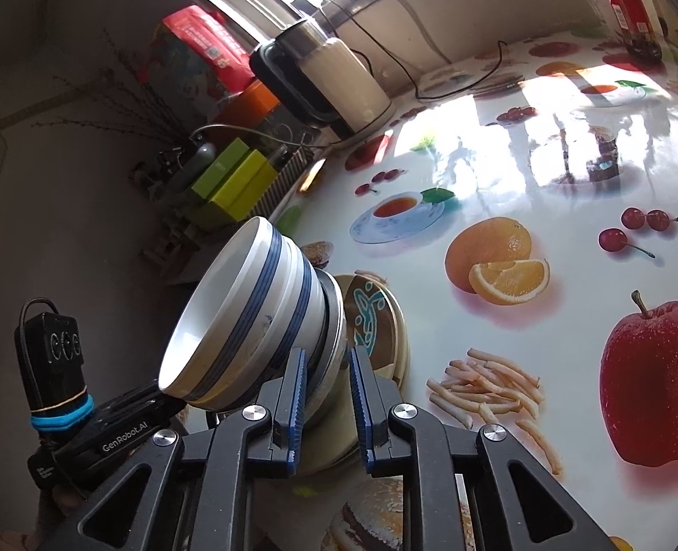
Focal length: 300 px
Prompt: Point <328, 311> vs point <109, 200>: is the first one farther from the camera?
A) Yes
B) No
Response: B

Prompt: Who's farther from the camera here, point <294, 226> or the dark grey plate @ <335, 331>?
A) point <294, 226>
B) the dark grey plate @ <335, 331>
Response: A

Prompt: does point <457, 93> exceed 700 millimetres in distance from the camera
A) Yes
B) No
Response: B

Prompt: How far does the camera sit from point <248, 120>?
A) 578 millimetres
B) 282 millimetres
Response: A

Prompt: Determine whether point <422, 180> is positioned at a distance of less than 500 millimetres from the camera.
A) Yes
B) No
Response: A

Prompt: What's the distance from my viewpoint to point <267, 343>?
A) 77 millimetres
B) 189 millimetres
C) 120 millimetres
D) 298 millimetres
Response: C

